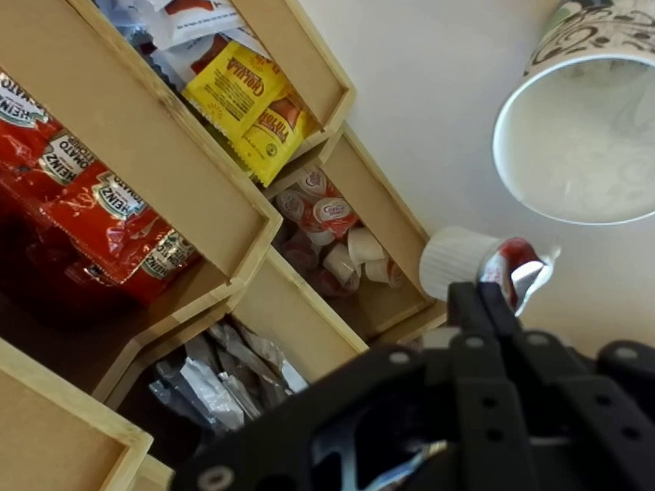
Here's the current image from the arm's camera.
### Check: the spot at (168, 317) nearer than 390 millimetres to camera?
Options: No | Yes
Yes

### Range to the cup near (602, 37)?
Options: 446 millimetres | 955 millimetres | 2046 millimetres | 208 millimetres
208 millimetres

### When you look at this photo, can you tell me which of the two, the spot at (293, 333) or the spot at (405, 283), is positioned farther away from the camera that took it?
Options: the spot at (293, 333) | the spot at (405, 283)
the spot at (405, 283)

